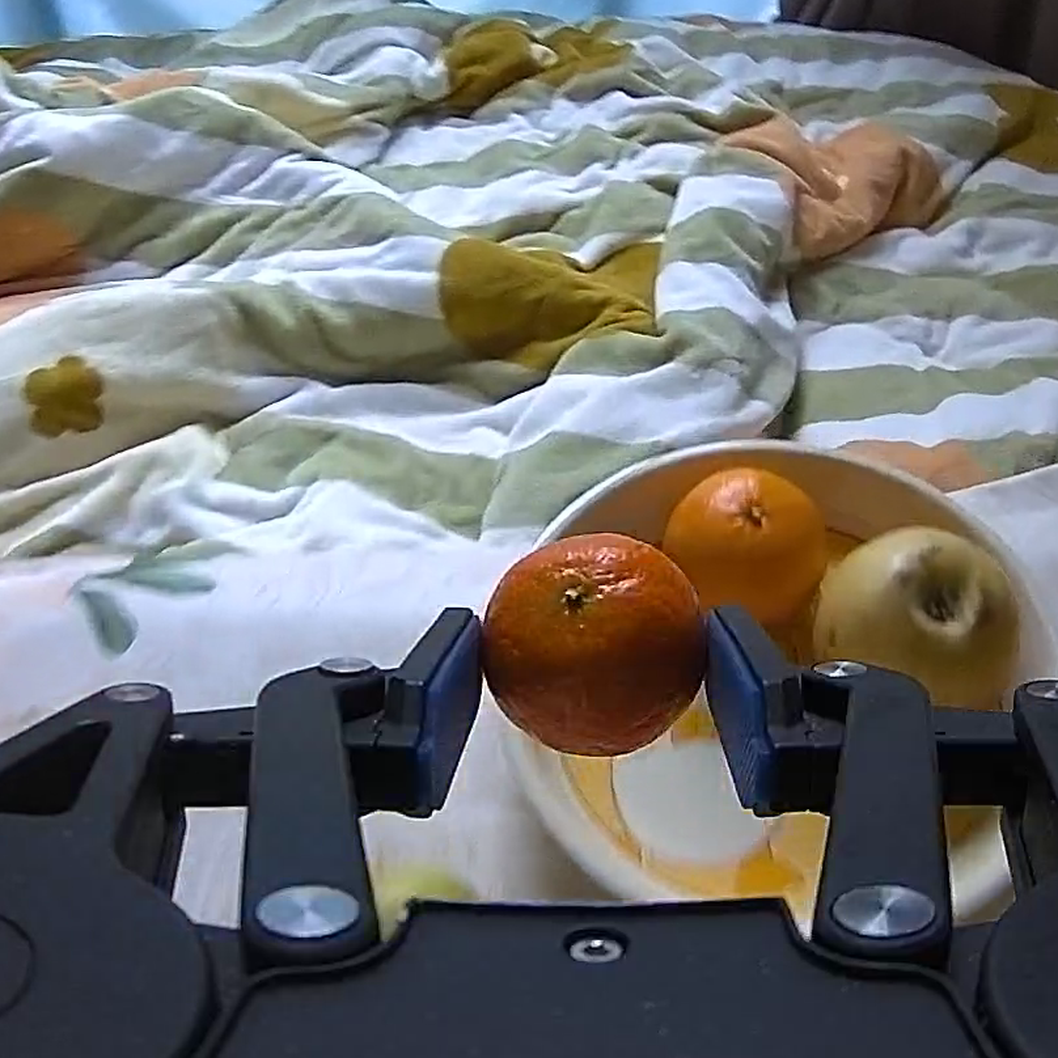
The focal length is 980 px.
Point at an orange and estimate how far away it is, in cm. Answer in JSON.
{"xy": [591, 643], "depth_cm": 13.6}
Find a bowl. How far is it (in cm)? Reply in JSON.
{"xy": [656, 821], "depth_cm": 29.2}
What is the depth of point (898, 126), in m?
0.969
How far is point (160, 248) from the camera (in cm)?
78.7
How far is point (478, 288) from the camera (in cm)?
71.9
